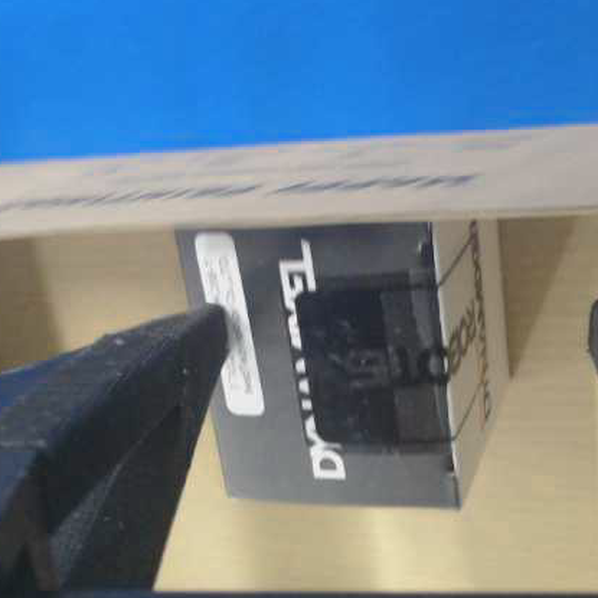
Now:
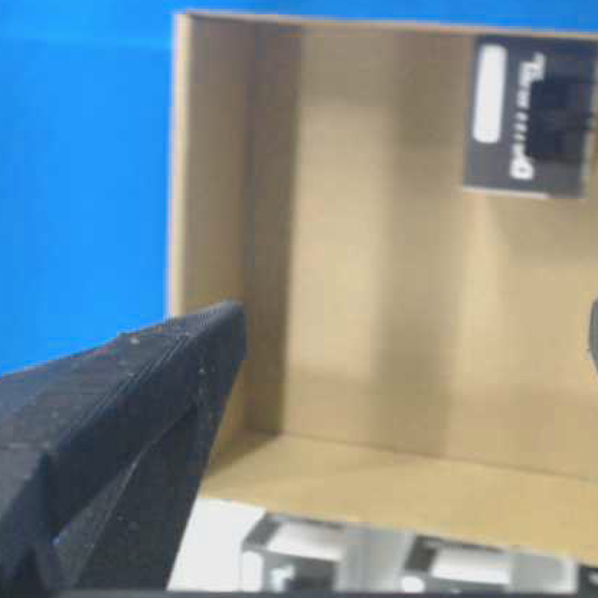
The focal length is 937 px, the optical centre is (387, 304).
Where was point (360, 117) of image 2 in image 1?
[103, 308]
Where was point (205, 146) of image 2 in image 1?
out of view
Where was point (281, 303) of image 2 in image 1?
hidden
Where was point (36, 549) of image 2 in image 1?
on the gripper
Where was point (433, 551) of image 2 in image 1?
out of view
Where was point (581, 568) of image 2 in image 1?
out of view
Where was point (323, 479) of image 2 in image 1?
out of view
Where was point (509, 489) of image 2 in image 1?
out of view
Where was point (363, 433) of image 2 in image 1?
out of view
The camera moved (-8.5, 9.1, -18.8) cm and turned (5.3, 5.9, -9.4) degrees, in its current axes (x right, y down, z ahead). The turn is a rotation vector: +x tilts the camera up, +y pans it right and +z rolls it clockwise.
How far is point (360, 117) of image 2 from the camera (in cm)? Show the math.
In image 1: (103, 308)
Lens distortion: small
Corrected for the turn = (103, 308) rotated by (-5.3, -5.9, 9.4) degrees = (-11, 340)
Parallax in x = -11 - 360 = -371 px
Pixels from centre = -11 - 387 = -398 px
Depth = (focal length * move right - pixels from centre * move ahead) / parallax = (937 * (-8.5) - (-398) * (-18.8)) / (-371) = (-7964.5 - 7482.4) / (-371) = -15446.9 / (-371) = 41.6 cm
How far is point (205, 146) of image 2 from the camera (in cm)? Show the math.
In image 1: out of view, so can't triangulate
Estimated depth ~ 38.1 cm
